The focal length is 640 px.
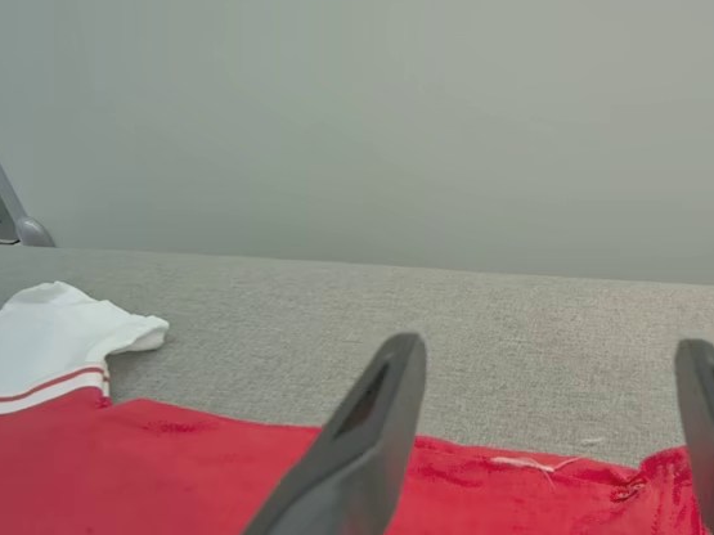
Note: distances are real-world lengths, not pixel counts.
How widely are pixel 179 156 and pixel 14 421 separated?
443mm

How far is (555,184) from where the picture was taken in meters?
0.559

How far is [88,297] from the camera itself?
0.430m

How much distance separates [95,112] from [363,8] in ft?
1.139

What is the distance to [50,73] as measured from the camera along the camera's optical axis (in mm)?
759

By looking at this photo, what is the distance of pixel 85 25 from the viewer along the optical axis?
2.300 feet

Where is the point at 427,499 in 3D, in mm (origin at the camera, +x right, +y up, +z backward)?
(27, -92, -249)

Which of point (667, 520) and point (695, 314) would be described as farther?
point (695, 314)

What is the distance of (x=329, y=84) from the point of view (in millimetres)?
612

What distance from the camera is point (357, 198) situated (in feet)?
2.192

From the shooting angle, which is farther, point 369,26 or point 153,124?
point 153,124

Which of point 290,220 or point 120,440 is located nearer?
point 120,440

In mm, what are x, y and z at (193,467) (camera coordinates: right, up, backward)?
(-67, -85, -291)

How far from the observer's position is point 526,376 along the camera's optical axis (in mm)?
309

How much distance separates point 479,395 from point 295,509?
0.238m

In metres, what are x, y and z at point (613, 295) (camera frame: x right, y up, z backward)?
(0.158, -0.017, -0.373)

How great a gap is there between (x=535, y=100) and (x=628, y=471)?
1.223ft

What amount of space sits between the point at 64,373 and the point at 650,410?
29.5 centimetres

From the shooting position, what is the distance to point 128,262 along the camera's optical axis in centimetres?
50.3

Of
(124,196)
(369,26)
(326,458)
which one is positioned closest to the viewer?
(326,458)

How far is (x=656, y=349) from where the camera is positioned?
0.311 meters

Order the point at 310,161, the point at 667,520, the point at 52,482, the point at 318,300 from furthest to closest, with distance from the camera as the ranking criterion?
the point at 310,161, the point at 318,300, the point at 52,482, the point at 667,520

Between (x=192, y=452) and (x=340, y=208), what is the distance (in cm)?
41.5
